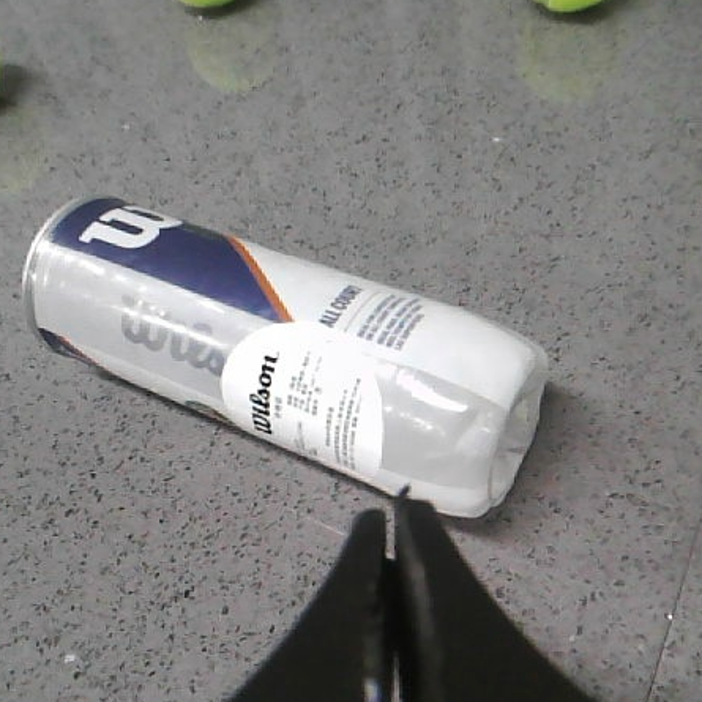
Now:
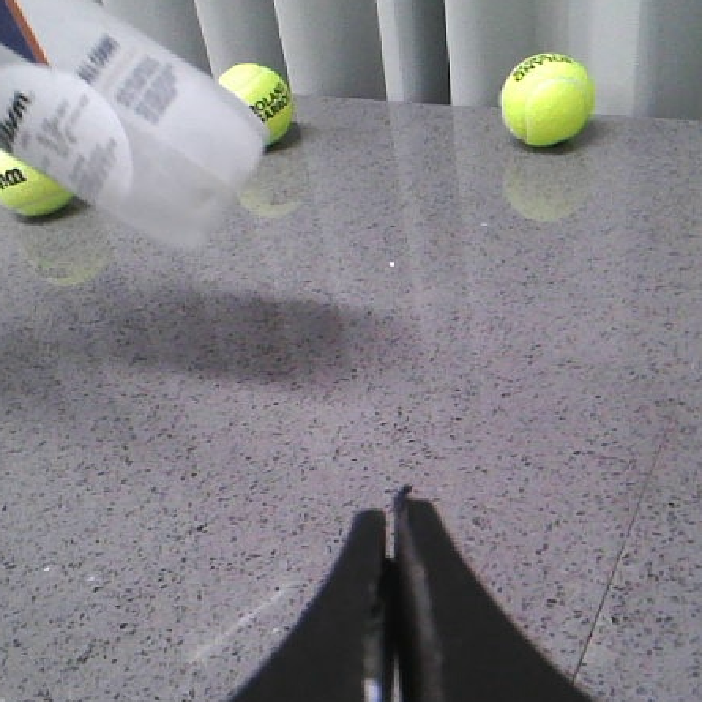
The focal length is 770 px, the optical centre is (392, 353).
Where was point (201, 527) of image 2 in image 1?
[193, 591]
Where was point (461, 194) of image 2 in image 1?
[468, 89]
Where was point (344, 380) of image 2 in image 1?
hidden
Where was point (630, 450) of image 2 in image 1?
[675, 493]
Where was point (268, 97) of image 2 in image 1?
out of view
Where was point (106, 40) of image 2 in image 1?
moved
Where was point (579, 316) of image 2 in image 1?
[614, 287]
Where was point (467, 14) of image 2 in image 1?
out of view
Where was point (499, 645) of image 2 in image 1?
on the gripper
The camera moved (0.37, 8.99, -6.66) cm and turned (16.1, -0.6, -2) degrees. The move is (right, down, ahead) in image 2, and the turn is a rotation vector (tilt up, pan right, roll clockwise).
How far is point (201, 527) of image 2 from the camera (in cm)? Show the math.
In image 1: (193, 591)
Lens distortion: small
Corrected for the turn = (193, 591) rotated by (-16.1, 0.6, 2) degrees = (161, 849)
Disparity in y = 849 - 527 = 322 px
Pixels from centre = 849 - 353 = 496 px
Depth = (focal length · move down - pixels from centre · move ahead) / disparity = (770 · 8.99 - 496 · (-6.66)) / 322 = (6922.3 - (-3303.36)) / 322 = 10225.66 / 322 = 31.8 cm
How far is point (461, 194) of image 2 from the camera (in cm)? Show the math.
In image 1: (468, 89)
Lens distortion: small
Corrected for the turn = (468, 89) rotated by (-16.1, 0.6, 2) degrees = (477, 318)
Disparity in y = 318 - 194 = 124 px
Pixels from centre = 318 - 353 = -35 px
Depth = (focal length · move down - pixels from centre · move ahead) / disparity = (770 · 8.99 - (-35) · (-6.66)) / 124 = (6922.3 - 233.1) / 124 = 6689.2 / 124 = 53.9 cm
